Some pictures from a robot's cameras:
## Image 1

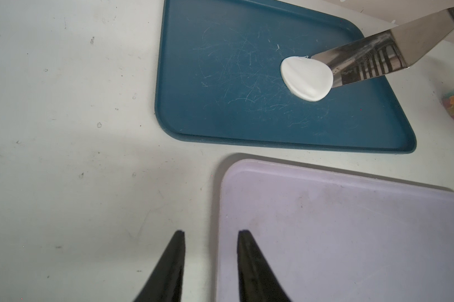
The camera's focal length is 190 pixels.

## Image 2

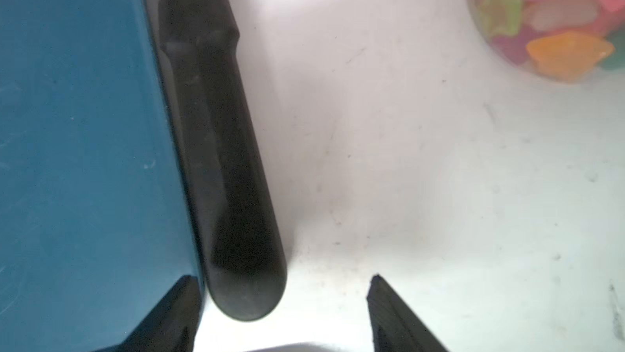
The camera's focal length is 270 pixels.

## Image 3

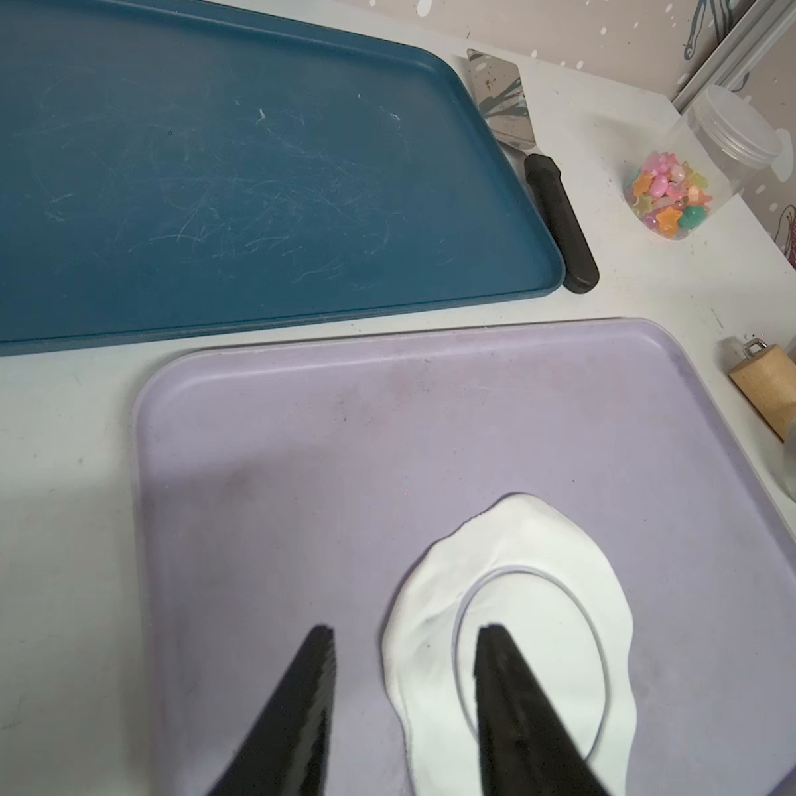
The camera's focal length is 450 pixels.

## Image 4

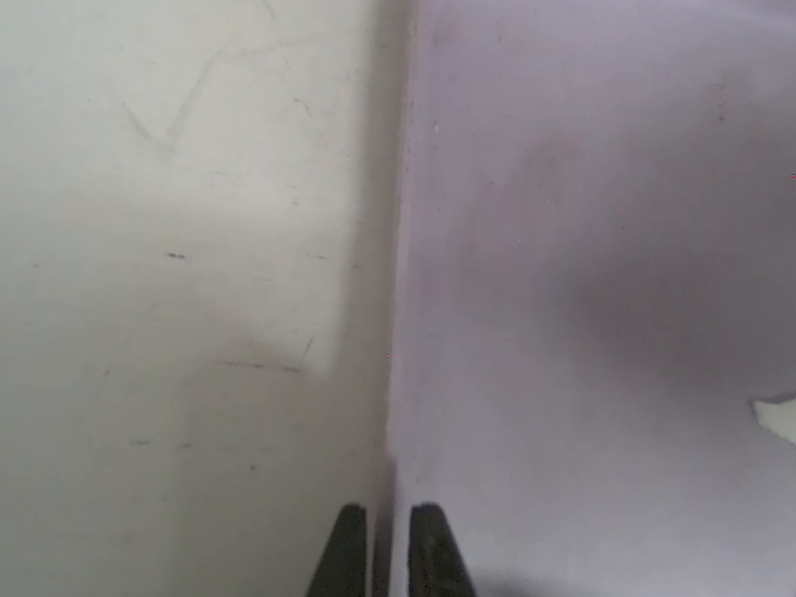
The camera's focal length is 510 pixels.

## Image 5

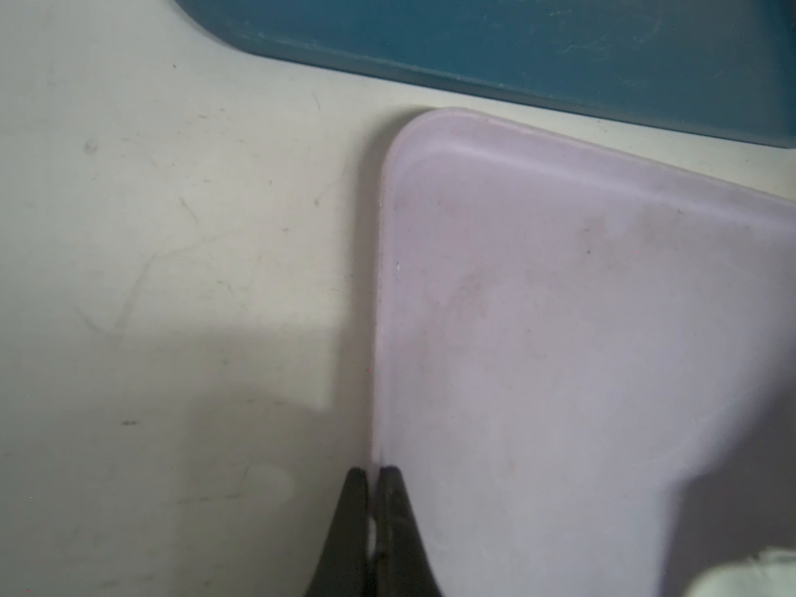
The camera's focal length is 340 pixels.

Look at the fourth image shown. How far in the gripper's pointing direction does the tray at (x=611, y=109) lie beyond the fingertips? 0.066 m
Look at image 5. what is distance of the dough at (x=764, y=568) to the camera 0.121 m
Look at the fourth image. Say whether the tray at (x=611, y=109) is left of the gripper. Nope
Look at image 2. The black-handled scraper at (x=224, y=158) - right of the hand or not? Nope
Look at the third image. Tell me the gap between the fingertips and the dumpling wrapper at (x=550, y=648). 0.153 m
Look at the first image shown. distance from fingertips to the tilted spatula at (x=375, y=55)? 0.316 m
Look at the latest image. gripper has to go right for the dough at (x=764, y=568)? Yep
